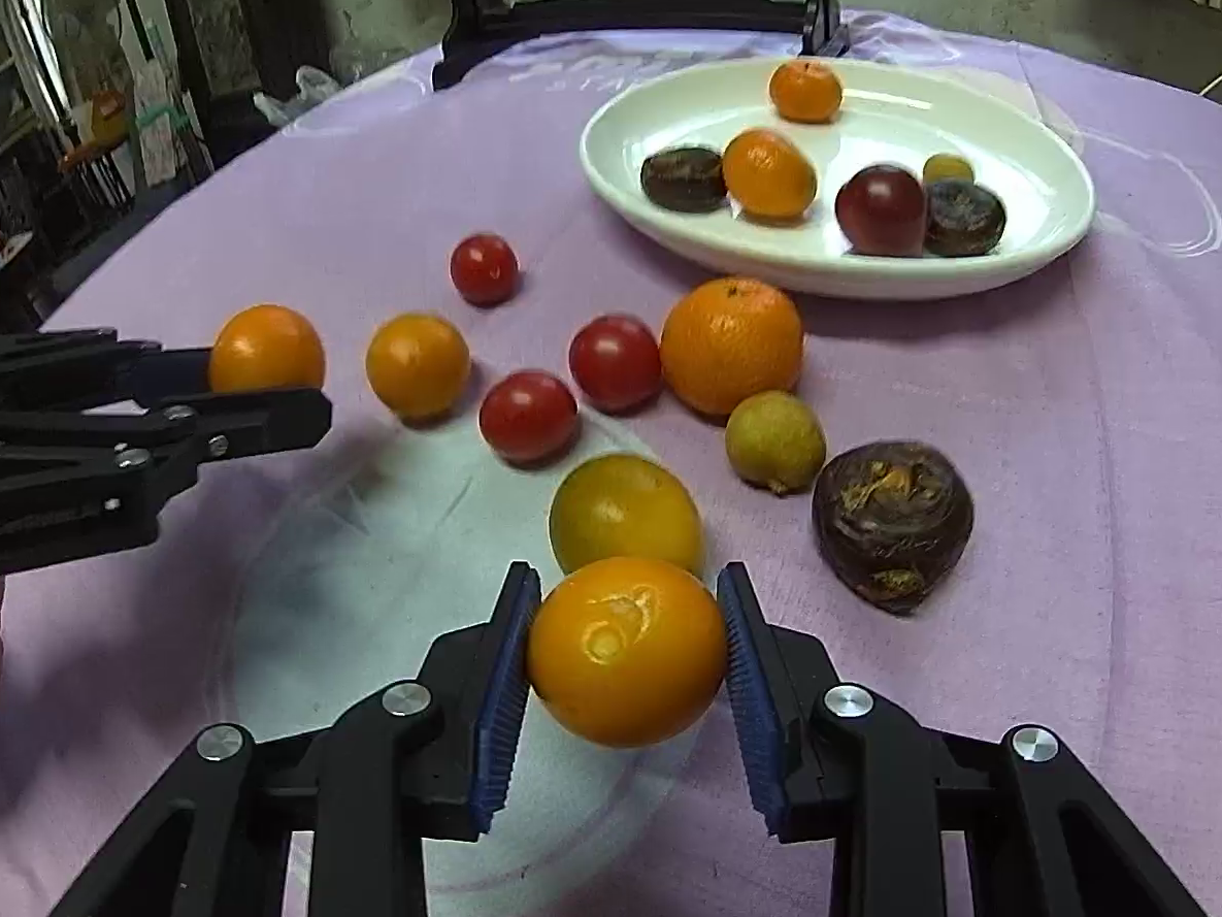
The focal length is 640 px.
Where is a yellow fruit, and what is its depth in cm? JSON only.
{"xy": [617, 501], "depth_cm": 15.1}
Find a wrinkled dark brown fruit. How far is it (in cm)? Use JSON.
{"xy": [892, 511], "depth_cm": 14.6}
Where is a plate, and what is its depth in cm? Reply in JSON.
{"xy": [897, 115], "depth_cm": 33.5}
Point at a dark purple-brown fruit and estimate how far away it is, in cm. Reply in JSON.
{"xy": [881, 208], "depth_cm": 21.9}
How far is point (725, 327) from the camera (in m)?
0.186
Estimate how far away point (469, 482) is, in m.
0.201
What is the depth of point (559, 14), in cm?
50.7
